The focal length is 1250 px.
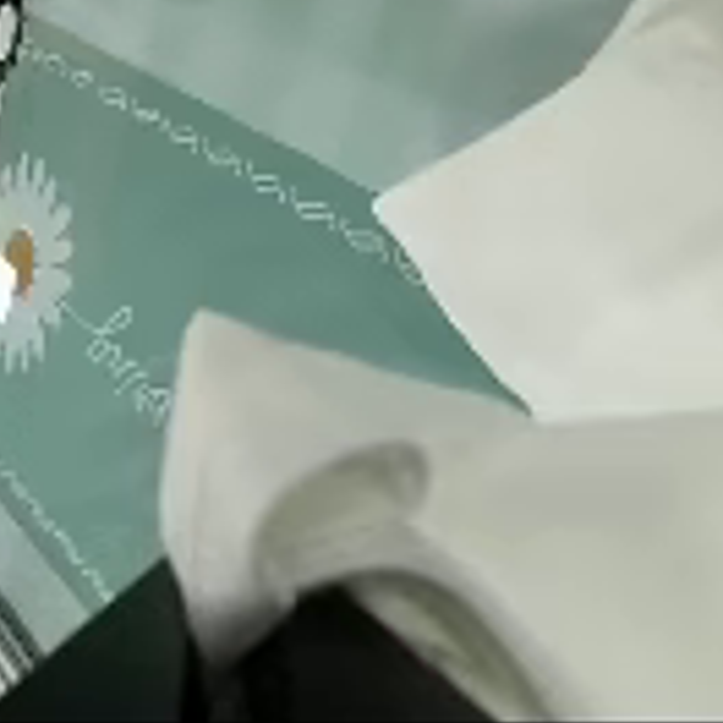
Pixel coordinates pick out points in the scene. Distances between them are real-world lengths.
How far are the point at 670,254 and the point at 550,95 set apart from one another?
78 millimetres

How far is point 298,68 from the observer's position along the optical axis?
1.702ft

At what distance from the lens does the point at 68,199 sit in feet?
2.165

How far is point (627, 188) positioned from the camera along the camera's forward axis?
386 mm

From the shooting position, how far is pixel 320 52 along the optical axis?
50.8 centimetres

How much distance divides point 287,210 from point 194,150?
0.252 feet

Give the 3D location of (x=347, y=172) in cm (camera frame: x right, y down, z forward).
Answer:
(-0.5, -7.4, 49.5)

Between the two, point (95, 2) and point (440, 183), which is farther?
point (95, 2)

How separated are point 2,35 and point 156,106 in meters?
0.183

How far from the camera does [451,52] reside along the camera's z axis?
0.455 m

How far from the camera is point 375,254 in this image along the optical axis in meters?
0.483

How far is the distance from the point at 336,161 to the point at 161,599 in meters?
0.354

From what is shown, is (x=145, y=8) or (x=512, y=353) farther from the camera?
(x=145, y=8)

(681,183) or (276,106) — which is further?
(276,106)

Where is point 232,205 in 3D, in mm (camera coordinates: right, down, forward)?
(-57, -69, 550)

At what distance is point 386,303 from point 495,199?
0.073m

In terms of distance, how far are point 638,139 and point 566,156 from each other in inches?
0.98

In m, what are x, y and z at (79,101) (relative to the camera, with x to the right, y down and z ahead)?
(-0.149, -0.139, 0.653)

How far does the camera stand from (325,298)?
0.503 metres

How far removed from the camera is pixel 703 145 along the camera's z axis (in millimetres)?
369

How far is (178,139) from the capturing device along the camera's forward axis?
58.4cm
